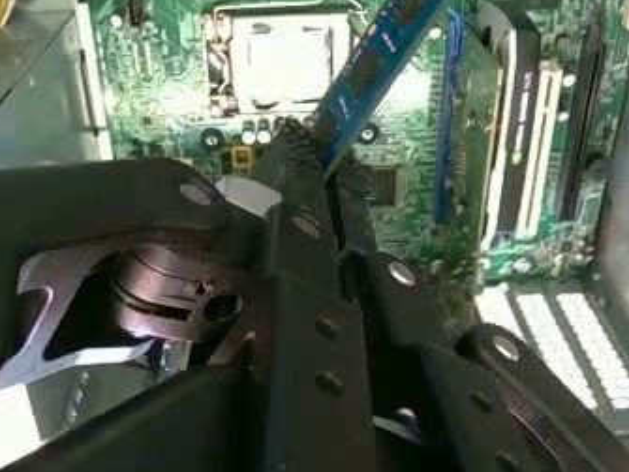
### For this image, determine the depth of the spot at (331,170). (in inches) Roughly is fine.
Approx. 6 inches

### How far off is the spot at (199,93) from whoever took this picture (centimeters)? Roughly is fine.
Approx. 34 centimeters

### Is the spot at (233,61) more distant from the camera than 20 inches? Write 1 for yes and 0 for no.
0

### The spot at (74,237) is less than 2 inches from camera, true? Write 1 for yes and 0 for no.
0

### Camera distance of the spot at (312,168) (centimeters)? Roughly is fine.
Approx. 15 centimeters

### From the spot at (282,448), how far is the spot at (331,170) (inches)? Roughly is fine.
Approx. 4 inches

